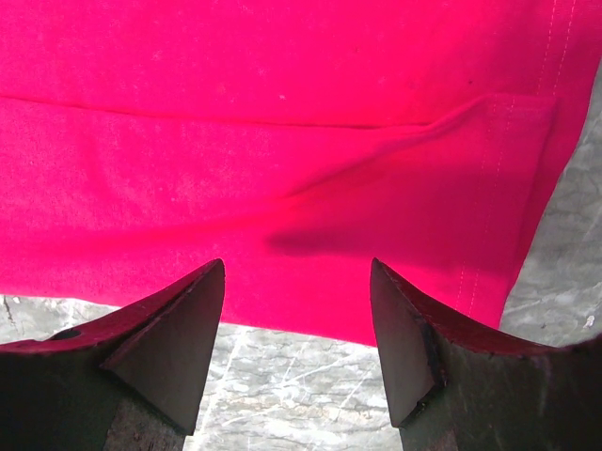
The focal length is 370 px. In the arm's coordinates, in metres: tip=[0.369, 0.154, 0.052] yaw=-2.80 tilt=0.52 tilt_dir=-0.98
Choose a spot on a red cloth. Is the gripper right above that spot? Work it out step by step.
Red cloth: pixel (295, 141)
Going straight down, the gripper lands at: (309, 233)
Offset right in the picture ≈ -0.005 m
Offset up in the picture ≈ 0.045 m
Picture right, in the arm's axes = (cos(yaw), sin(yaw)) = (cos(-2.80), sin(-2.80)) = (-0.942, -0.335)
Picture up, in the arm's axes = (-sin(yaw), cos(yaw)) = (0.335, -0.942)
Move = offset right * picture right + offset up * picture up = -0.005 * (-0.942, -0.335) + 0.045 * (0.335, -0.942) = (0.020, -0.041) m
Goal = tip + move = (0.369, 0.154) + (0.020, -0.041) = (0.389, 0.113) m
Distance to move = sqrt(0.020^2 + (-0.041)^2) = 0.046 m
Lined up (within 0.02 m)? 0.046 >= 0.02, so no
